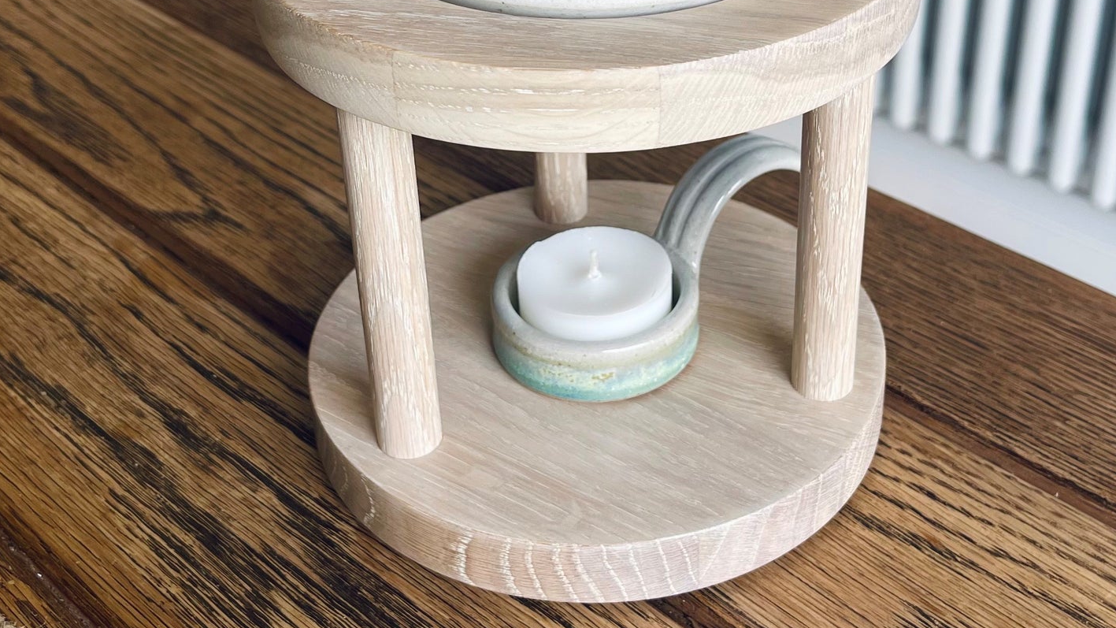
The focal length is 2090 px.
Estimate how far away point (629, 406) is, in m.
0.51
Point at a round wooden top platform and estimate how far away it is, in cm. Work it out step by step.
Location: (584, 59)
Edge pixels: (266, 29), (910, 16)
Span in pixels = √((910 - 266)² + (29 - 16)²) = 644 px
Real span ≈ 13.6 cm
Distance = focal length · real span / span in pixels = 2090 · 13.6 / 644 = 44.1 cm
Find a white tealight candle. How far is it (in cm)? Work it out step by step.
Location: (595, 284)
Edge pixels: (517, 287), (670, 280)
Span in pixels = √((670 - 517)² + (287 - 280)²) = 153 px
Real span ≈ 3.8 cm
Distance = focal length · real span / span in pixels = 2090 · 3.8 / 153 = 51.9 cm
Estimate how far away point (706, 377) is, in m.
0.52
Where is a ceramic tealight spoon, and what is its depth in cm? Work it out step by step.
Location: (675, 327)
Edge pixels: (539, 392), (785, 143)
Span in pixels = √((785 - 539)² + (392 - 143)²) = 350 px
Real span ≈ 8.7 cm
Distance = focal length · real span / span in pixels = 2090 · 8.7 / 350 = 52.0 cm
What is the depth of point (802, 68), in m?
0.44
